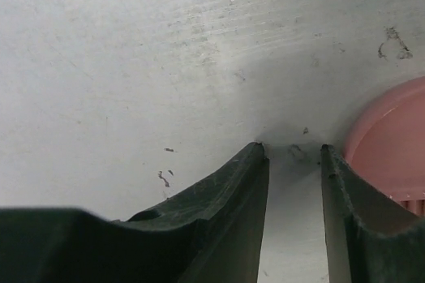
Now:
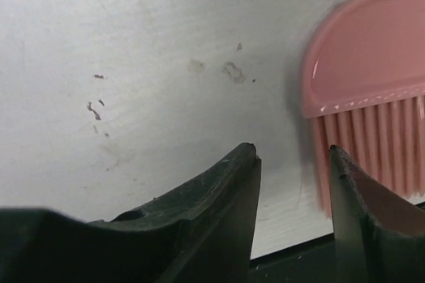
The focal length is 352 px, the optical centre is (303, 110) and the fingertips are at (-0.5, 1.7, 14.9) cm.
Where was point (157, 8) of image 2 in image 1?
[225, 91]
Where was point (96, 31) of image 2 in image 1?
[169, 110]
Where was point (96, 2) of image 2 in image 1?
[170, 85]
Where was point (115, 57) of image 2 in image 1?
[185, 133]
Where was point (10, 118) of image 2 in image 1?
[94, 179]
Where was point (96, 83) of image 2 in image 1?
[166, 155]
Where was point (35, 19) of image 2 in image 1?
[117, 98]
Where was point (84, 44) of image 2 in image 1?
[158, 121]
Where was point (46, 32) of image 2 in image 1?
[126, 109]
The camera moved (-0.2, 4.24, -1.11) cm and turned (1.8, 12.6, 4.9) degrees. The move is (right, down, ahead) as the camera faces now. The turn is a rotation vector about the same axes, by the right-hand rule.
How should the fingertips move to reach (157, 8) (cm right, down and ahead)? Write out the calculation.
In image 1: (225, 91)
Lens distortion: small
Without the rotation = (225, 91) rotated by (-1.8, -12.6, -4.9) degrees = (137, 112)
Disparity in y = 112 - 8 = 104 px
Pixels from centre = 112 - 110 = 2 px
Depth = (focal length * move down - pixels from centre * move ahead) / disparity = (352 * 4.24 - 2 * (-1.11)) / 104 = (1492.48 - (-2.22)) / 104 = 1494.7 / 104 = 14.4 cm
Right of the camera = (x - centre x) * depth / focal length = (157 - 303) * 14.4 / 352 = -6.0 cm
Down from the camera = (y - centre y) * depth / focal length = (8 - 110) * 14.4 / 352 = -4.2 cm
Offset = (right, down, depth) - fingertips = (-6.0, -4.2, 14.4) - (-0.5, 1.7, 14.9) = (-5.5, -5.9, -0.5) cm
Would the fingertips close on that exact spot? no
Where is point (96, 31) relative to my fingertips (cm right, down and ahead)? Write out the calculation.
In image 1: (169, 110)
Lens distortion: small
Without the rotation = (169, 110) rotated by (-1.8, -12.6, -4.9) degrees = (72, 138)
Disparity in y = 138 - 31 = 107 px
Pixels from centre = 138 - 110 = 28 px
Depth = (focal length * move down - pixels from centre * move ahead) / disparity = (352 * 4.24 - 28 * (-1.11)) / 107 = (1492.48 - (-31.08)) / 107 = 1523.56 / 107 = 14.2 cm
Right of the camera = (x - centre x) * depth / focal length = (96 - 303) * 14.2 / 352 = -8.4 cm
Down from the camera = (y - centre y) * depth / focal length = (31 - 110) * 14.2 / 352 = -3.2 cm
Offset = (right, down, depth) - fingertips = (-8.4, -3.2, 14.2) - (-0.5, 1.7, 14.9) = (-7.9, -4.9, -0.7) cm
Would the fingertips close on that exact spot? no
